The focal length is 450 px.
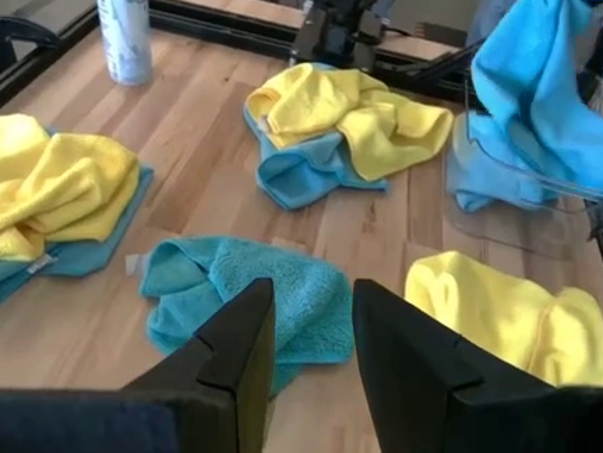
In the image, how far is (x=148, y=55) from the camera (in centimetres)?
58.5

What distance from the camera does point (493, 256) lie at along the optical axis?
497 mm

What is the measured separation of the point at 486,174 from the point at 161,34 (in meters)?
0.527

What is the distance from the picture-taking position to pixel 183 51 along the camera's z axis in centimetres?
67.4

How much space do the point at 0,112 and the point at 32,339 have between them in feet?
1.039

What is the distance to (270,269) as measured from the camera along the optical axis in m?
0.405

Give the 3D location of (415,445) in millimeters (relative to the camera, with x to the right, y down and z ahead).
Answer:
(18, 34, 71)

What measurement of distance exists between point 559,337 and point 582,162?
20.4cm

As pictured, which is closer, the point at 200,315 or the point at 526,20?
the point at 200,315

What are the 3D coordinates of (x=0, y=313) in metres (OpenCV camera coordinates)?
(-0.250, 0.073, 0.361)

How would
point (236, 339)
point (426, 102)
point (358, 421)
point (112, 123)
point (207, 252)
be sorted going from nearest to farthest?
point (236, 339)
point (358, 421)
point (207, 252)
point (112, 123)
point (426, 102)

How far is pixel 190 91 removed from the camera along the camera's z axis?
609mm

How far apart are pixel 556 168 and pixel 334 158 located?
0.235m

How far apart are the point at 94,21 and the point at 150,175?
0.355 meters

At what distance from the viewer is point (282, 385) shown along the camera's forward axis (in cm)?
36.2

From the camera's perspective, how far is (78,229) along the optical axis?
0.392 metres

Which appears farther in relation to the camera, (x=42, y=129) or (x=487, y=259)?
(x=487, y=259)

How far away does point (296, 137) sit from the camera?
52.9cm

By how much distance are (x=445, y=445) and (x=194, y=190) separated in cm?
45.5

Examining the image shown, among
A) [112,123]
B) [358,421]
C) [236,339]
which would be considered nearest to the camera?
[236,339]

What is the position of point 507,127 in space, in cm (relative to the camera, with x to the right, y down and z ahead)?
(21.2, -10.2, 47.6)

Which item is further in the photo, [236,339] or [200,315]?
[200,315]

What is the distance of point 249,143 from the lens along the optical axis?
55.7 cm
